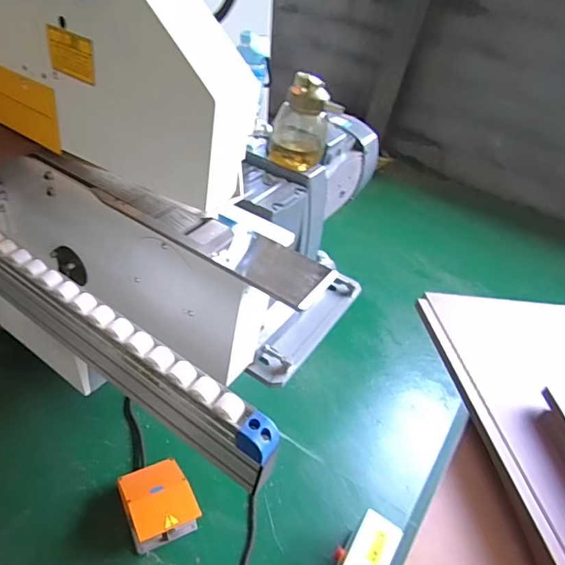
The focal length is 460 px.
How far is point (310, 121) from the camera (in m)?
0.911
